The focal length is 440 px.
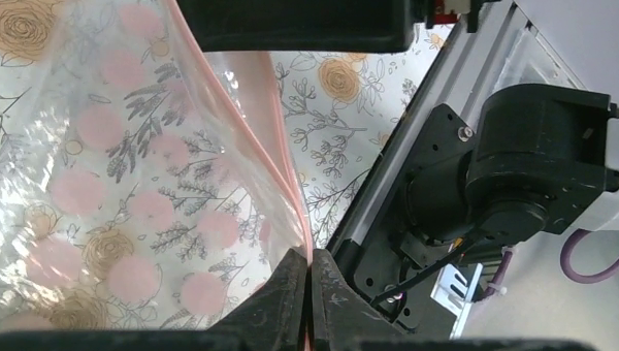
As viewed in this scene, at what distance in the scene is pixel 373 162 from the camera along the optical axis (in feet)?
1.206

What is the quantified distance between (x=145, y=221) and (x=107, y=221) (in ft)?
0.070

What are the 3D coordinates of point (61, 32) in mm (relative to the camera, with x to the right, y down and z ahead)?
(-151, -87, 276)

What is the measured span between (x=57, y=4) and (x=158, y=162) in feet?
0.374

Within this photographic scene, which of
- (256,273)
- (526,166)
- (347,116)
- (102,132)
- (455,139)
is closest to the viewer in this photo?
(526,166)

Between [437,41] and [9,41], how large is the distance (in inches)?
14.16

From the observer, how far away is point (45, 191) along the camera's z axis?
247 millimetres

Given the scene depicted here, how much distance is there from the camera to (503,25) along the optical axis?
1.682 ft

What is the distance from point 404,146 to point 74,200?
25.3 centimetres

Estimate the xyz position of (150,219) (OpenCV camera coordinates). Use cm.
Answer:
(-9.7, 2.7, 27.0)

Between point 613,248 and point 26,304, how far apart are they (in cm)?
57.4

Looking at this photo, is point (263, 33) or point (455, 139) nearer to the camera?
point (263, 33)

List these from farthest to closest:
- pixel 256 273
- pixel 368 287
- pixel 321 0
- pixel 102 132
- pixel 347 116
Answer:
pixel 347 116, pixel 368 287, pixel 256 273, pixel 102 132, pixel 321 0

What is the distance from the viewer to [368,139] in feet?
1.218

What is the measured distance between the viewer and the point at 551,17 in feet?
1.731

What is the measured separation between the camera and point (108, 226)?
25.8 centimetres

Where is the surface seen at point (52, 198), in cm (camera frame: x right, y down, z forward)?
(-14.4, 1.3, 24.8)

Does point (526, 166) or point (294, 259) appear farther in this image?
point (526, 166)

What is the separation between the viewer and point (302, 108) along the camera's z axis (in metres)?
0.347

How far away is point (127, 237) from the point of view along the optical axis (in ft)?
0.856

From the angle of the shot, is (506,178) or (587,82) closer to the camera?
(506,178)

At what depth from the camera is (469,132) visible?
0.411 meters

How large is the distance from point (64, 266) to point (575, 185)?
280mm
